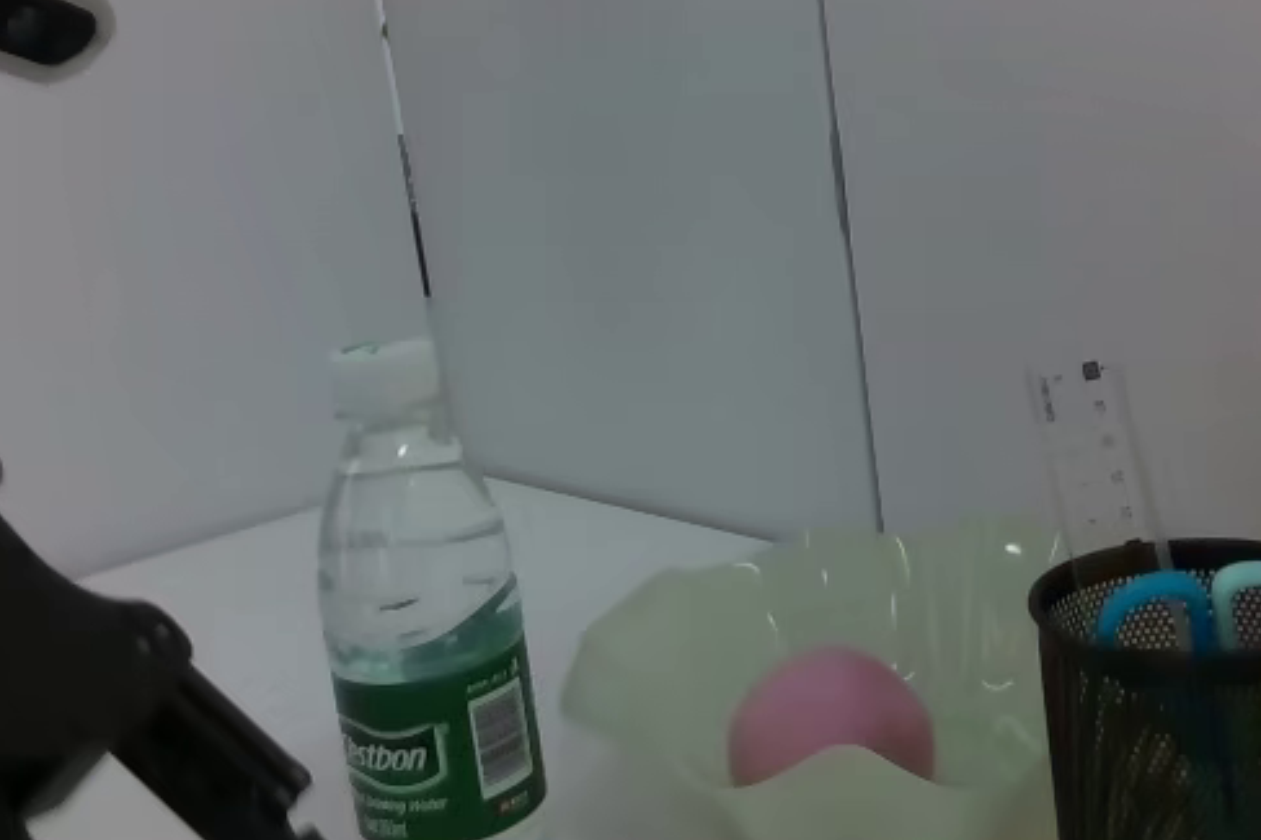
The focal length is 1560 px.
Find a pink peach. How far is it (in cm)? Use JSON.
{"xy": [833, 717], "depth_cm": 48.7}
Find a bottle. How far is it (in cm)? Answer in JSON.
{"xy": [430, 662], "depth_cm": 46.4}
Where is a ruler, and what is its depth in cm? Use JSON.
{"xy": [1096, 458], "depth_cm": 43.3}
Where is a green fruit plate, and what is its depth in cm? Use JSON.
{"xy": [662, 644], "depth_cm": 57.0}
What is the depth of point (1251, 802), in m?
0.376
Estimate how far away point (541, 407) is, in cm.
97.7
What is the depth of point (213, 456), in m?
0.976
